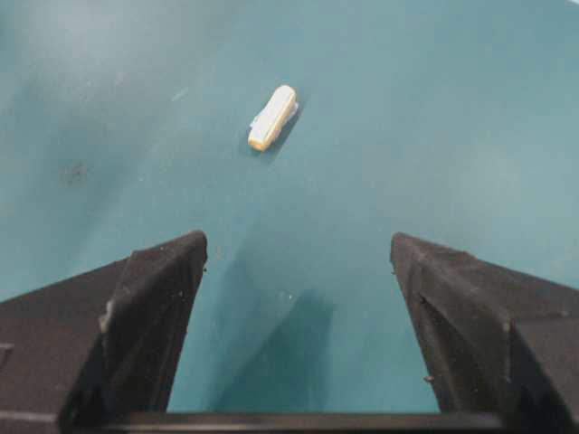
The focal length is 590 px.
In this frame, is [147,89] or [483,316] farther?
[147,89]

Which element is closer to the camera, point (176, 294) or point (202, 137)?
point (176, 294)

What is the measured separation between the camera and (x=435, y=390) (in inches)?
4.95

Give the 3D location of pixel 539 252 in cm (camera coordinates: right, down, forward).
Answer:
(9.4, 1.0, 21.8)

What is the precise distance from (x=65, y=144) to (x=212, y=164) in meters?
0.050

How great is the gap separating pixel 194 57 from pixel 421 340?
0.140 metres

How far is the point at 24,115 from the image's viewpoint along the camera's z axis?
0.663 ft

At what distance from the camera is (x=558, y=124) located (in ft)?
0.780

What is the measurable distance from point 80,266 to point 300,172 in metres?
0.082

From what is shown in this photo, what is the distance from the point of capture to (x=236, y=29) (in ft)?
0.745

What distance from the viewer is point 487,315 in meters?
0.096

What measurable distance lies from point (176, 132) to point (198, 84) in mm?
21

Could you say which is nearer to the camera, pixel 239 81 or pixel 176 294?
pixel 176 294

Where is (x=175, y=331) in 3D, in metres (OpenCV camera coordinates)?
(-0.025, 0.024, 0.135)

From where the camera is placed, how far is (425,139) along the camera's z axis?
0.225 meters

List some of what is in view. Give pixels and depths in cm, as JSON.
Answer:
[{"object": "rod", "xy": [273, 118], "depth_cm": 21.2}]

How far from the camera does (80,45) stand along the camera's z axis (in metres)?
0.214

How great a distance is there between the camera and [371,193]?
215mm
